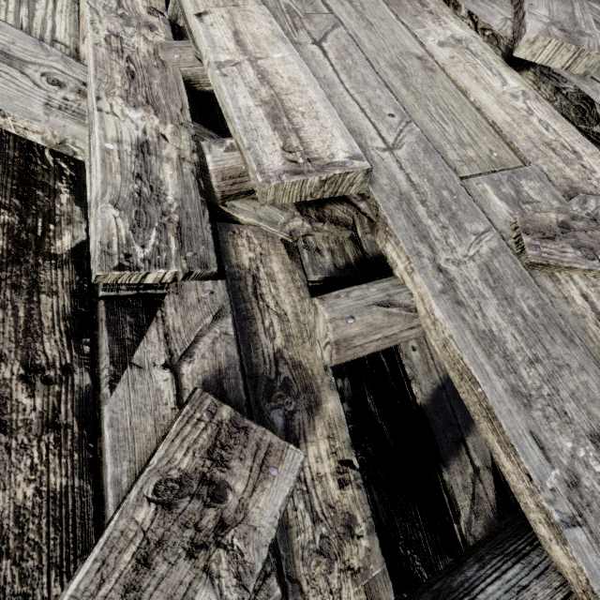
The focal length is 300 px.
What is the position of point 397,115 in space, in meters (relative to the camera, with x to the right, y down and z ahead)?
(0.62, -1.18, 1.93)

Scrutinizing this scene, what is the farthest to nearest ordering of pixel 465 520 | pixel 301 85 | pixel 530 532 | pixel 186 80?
1. pixel 186 80
2. pixel 465 520
3. pixel 301 85
4. pixel 530 532

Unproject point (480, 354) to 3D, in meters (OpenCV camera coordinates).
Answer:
(0.75, 0.23, 1.25)

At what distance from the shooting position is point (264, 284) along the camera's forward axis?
185 cm

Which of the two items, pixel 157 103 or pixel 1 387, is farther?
pixel 157 103

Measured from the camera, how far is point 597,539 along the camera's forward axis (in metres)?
1.00

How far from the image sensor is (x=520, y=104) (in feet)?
7.13

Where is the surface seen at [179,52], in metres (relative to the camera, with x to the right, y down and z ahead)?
(-0.84, -1.74, 2.10)

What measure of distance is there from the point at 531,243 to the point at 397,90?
1427 millimetres

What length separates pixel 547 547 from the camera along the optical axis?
1.07m

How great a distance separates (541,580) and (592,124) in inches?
105

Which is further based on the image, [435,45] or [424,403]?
[435,45]

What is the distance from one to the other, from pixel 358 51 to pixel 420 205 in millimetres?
1493

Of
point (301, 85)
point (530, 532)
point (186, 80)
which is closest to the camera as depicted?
point (530, 532)

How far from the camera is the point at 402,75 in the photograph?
222cm

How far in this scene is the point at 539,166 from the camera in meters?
1.86

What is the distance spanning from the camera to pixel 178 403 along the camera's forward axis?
1282 mm

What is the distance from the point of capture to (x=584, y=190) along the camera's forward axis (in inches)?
72.4

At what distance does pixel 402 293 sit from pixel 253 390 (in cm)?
90

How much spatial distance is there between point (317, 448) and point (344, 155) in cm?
152

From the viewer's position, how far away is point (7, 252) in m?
1.35

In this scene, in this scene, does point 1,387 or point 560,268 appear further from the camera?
point 560,268

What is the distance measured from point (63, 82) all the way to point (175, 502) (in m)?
2.20
